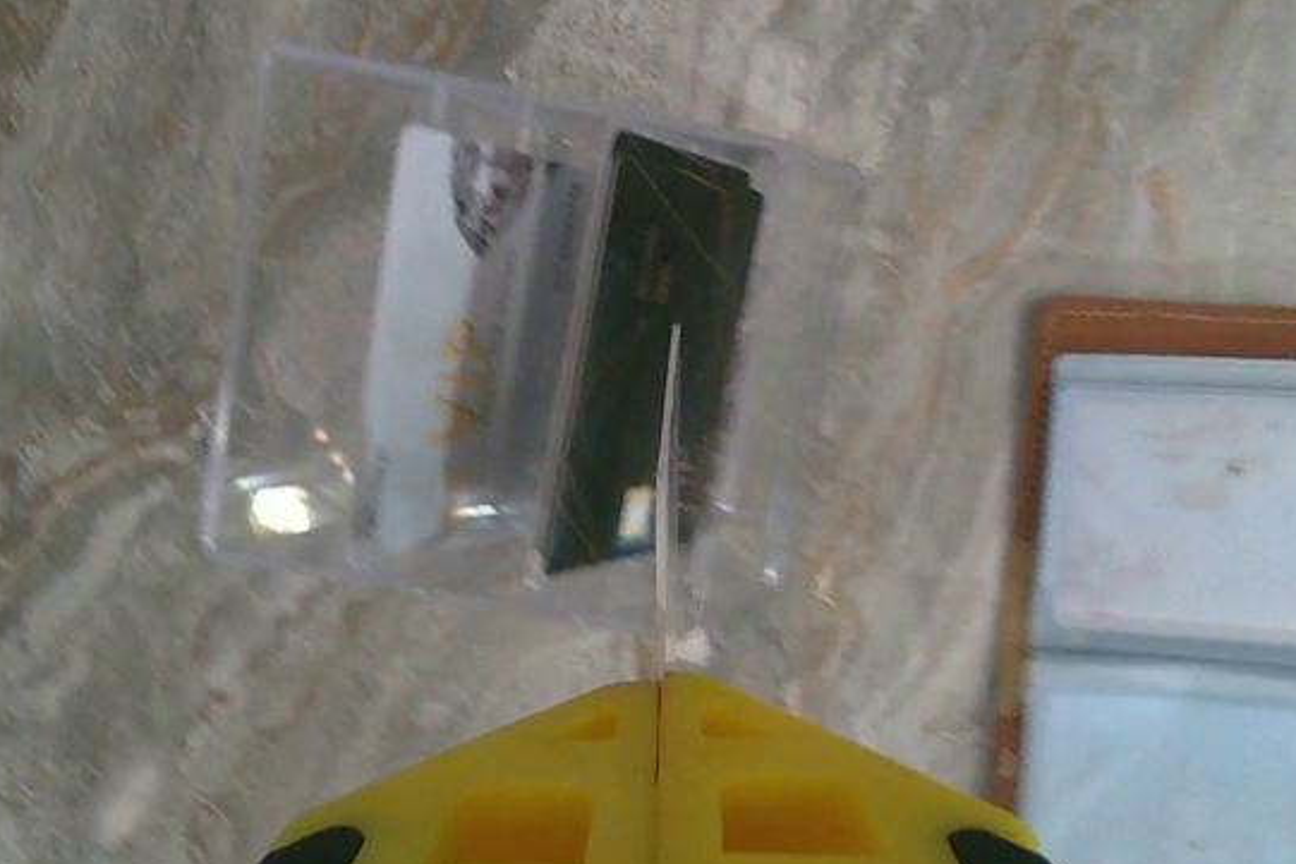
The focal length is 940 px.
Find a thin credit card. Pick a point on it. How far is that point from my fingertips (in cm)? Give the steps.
Where the fingertips would meet: at (654, 735), depth ≈ 9.3 cm
Thin credit card: at (681, 235), depth ≈ 19.8 cm
Forward = object depth - fingertip depth = 19.8 - 9.3 = 10.5 cm
Right of the fingertips ≈ 0.7 cm
Down from the fingertips ≈ -6.6 cm
Total distance = √(forward² + right² + down²) = √(10.5² + 0.7² + (-6.6)²) = 12.4 cm
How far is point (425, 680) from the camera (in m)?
0.26
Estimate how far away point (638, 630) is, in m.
0.24
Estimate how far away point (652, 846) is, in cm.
6.1
